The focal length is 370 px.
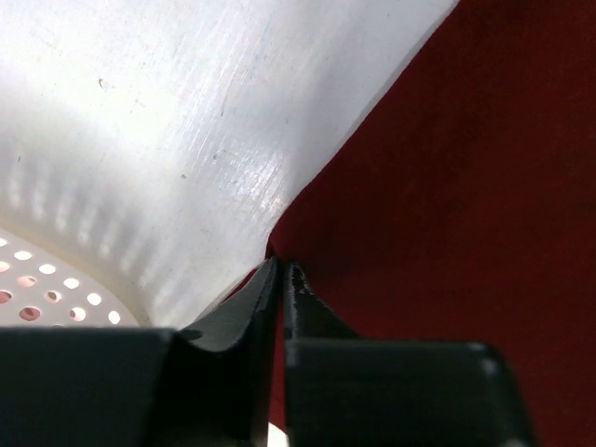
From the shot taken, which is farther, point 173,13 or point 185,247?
point 185,247

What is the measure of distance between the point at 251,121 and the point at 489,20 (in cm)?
8.0

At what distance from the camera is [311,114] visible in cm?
12.5

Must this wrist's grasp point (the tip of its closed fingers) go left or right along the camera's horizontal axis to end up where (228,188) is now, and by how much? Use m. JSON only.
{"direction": "left", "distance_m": 0.020}

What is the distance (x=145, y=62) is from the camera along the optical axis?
0.13 meters

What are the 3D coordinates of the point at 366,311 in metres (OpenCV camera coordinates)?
(0.030, 0.037, 0.157)

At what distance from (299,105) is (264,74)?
0.01 m

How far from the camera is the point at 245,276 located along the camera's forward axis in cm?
15.7

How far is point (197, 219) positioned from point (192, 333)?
8.0 cm

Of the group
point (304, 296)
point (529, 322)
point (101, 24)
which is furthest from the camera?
point (529, 322)

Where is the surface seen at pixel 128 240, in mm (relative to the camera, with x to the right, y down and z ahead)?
(-73, 6, 158)

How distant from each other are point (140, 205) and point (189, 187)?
0.02 meters

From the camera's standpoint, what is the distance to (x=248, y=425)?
2.82 inches

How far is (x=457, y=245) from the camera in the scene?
0.14 meters

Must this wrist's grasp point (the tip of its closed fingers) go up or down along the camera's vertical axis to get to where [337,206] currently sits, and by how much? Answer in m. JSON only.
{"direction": "up", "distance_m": 0.025}

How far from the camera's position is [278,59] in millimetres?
119

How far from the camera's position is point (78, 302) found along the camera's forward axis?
0.14 meters

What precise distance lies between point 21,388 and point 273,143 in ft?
0.36

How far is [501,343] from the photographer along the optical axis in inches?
6.06

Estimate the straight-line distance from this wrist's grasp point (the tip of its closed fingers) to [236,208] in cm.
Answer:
3.1

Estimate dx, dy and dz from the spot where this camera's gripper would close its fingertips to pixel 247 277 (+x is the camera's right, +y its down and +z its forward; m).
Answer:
(-0.015, 0.005, 0.008)

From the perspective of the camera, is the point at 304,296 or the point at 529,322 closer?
the point at 304,296

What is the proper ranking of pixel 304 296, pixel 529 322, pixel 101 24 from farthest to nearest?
pixel 529 322 > pixel 101 24 > pixel 304 296

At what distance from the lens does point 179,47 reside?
0.12 meters

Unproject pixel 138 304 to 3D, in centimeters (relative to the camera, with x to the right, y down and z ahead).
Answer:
(-7.5, 3.7, 17.2)

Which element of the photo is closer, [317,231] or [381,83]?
[381,83]

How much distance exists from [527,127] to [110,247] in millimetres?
170
